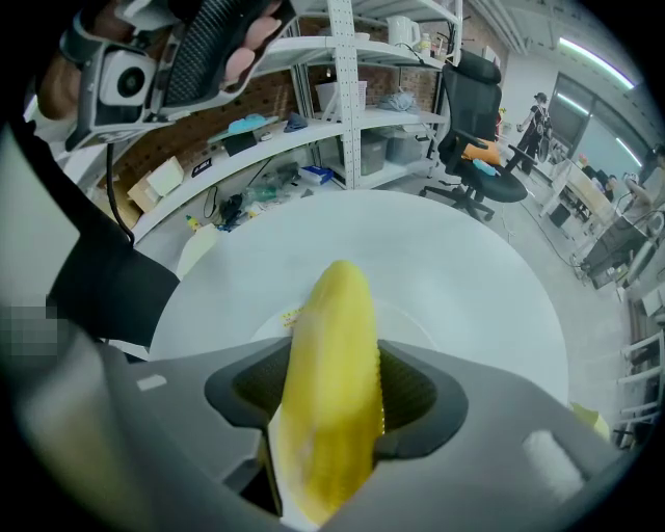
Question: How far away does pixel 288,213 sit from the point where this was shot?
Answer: 18.3 centimetres

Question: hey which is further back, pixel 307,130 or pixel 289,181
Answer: pixel 289,181

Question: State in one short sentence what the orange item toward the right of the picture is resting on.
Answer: The orange item is on the seat of the office chair.

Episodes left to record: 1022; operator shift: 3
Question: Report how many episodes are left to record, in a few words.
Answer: 1022 episodes

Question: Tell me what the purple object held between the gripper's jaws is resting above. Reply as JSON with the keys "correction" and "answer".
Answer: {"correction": "The object between the jaws is yellow, not purple.", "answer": "a round white table"}

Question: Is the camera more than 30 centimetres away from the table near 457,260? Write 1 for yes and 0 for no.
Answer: 0

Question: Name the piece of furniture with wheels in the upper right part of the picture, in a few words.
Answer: a black office chair

